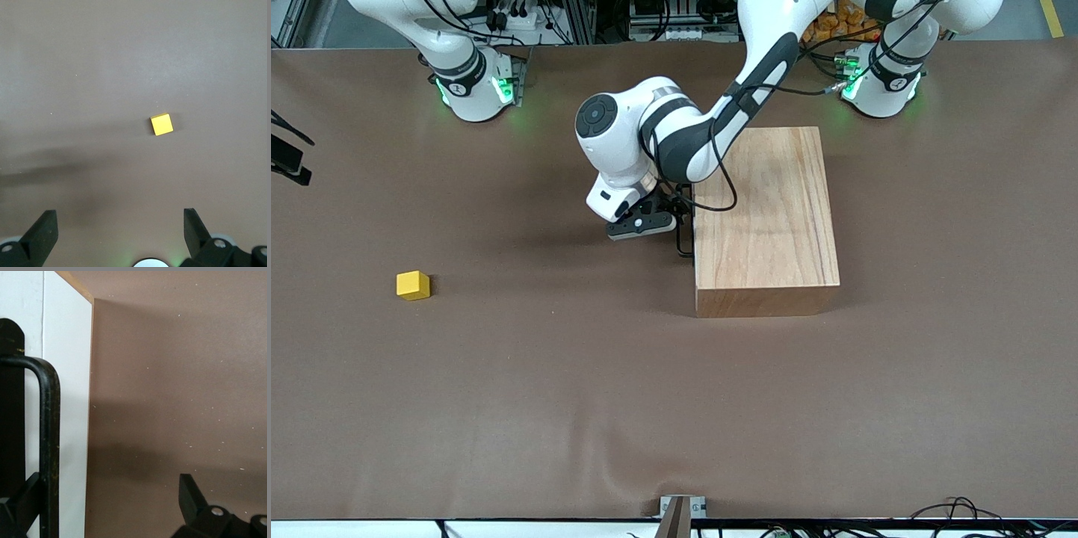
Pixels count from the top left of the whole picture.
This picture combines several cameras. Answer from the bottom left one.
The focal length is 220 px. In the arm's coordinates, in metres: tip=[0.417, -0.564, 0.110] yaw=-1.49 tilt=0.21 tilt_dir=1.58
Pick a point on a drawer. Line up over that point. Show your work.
Drawer: at (65, 376)
Spot straight below the gripper: (139, 444)
Gap right in the picture ≈ -0.060 m
Gap up in the picture ≈ 0.083 m
Picture right, in the arm's axes = (cos(yaw), sin(yaw)) = (cos(-1.49), sin(-1.49)) = (0.081, -0.997)
Picture up, in the arm's axes = (-sin(yaw), cos(yaw)) = (0.997, 0.081)
Move = gap right * picture right + gap up * picture up = -0.060 * (0.081, -0.997) + 0.083 * (0.997, 0.081) = (0.078, 0.067) m
New position = tip + move = (0.417, -0.564) + (0.078, 0.067) = (0.495, -0.497) m
Length of the move = sqrt(0.078^2 + 0.067^2) = 0.103 m
Lined up to begin with (within 0.02 m)? 0.103 >= 0.02, so no
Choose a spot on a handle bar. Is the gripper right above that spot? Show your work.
Handle bar: at (49, 428)
Spot straight below the gripper: (139, 444)
Gap right in the picture ≈ -0.024 m
Gap up in the picture ≈ 0.050 m
Picture right, in the arm's axes = (cos(yaw), sin(yaw)) = (cos(-1.49), sin(-1.49)) = (0.081, -0.997)
Picture up, in the arm's axes = (-sin(yaw), cos(yaw)) = (0.997, 0.081)
Move = gap right * picture right + gap up * picture up = -0.024 * (0.081, -0.997) + 0.050 * (0.997, 0.081) = (0.048, 0.028) m
New position = tip + move = (0.417, -0.564) + (0.048, 0.028) = (0.465, -0.536) m
Length of the move = sqrt(0.048^2 + 0.028^2) = 0.056 m
Lined up (within 0.02 m)? 0.056 >= 0.02, so no
